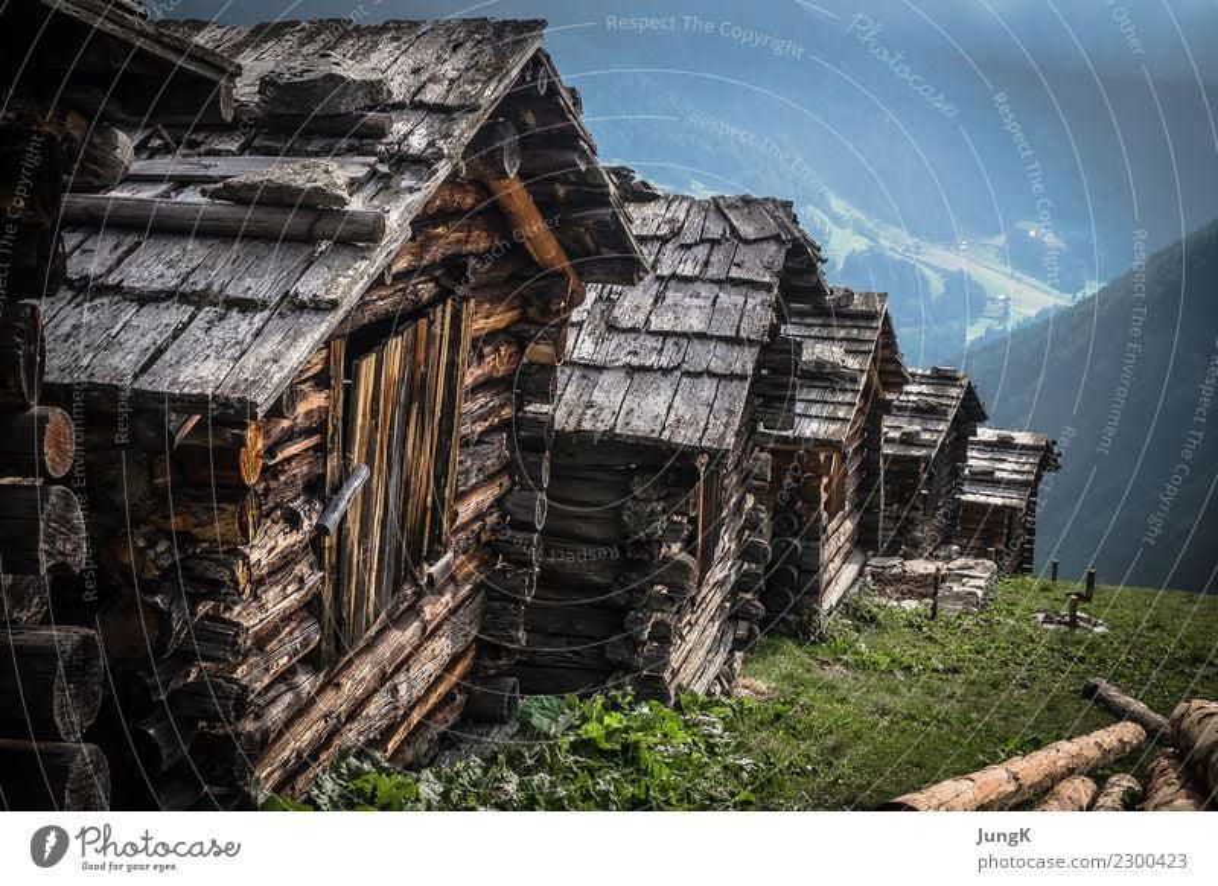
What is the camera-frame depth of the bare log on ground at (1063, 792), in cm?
607.4
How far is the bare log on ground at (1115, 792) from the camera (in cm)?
618.0
